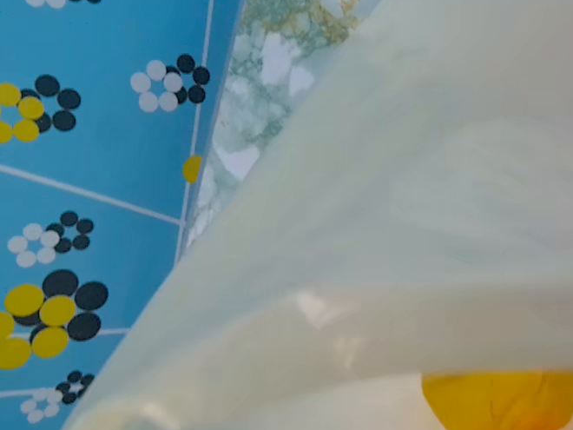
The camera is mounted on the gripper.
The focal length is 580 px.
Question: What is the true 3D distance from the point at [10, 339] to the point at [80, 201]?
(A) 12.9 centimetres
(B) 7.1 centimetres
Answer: (A)

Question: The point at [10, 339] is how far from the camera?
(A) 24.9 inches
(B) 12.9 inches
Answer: (A)

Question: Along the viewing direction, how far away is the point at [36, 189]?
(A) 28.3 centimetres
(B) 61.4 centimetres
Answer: (B)

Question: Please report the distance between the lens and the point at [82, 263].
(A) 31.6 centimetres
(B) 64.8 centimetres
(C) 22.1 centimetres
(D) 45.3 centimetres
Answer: (B)

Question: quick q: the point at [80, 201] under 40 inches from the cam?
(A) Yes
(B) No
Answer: (A)

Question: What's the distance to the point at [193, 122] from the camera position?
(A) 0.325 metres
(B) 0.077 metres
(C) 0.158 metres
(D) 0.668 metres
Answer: (D)

